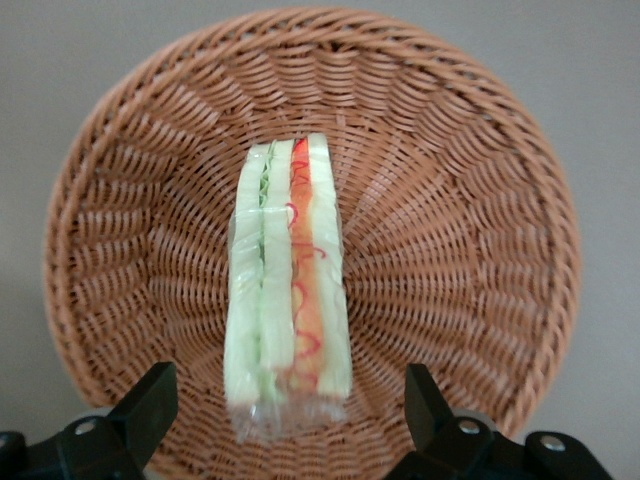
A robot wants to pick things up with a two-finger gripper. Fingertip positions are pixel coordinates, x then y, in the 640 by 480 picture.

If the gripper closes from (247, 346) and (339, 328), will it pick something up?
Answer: No

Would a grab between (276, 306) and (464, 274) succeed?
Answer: No

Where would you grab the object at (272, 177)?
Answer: [[200, 335], [382, 302]]

